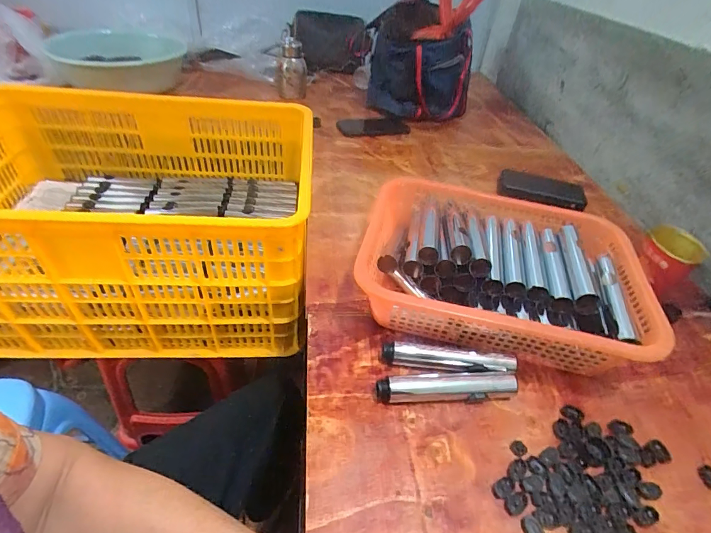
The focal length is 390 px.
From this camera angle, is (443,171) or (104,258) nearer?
(104,258)

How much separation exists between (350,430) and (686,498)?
0.320 metres

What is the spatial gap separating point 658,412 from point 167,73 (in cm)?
116.8

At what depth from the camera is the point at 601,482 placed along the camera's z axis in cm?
37.3

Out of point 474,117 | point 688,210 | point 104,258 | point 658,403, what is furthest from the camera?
point 474,117

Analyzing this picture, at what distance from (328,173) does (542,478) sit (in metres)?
0.588

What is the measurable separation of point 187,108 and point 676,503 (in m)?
0.903

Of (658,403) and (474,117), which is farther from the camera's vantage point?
(474,117)

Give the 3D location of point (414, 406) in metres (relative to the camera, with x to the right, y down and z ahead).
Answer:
(0.063, 0.148, 0.417)

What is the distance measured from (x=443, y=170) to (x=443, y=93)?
1.007 feet

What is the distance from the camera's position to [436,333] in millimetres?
468

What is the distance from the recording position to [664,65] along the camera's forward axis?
647 mm

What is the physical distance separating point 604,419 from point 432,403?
0.603 feet

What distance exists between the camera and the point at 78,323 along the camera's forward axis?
2.039 ft

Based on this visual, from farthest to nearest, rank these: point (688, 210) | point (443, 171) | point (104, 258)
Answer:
1. point (443, 171)
2. point (688, 210)
3. point (104, 258)

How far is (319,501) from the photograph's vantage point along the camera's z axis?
337 mm

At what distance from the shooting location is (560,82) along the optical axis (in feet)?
2.977

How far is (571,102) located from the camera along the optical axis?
89.0cm

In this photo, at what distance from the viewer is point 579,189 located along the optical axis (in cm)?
72.2

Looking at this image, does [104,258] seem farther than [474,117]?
No

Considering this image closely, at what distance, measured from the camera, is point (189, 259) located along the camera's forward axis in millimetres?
564

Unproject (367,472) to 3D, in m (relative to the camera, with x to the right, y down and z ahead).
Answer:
(0.011, 0.192, 0.367)

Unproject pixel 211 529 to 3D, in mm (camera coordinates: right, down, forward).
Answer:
(-99, 181, 270)
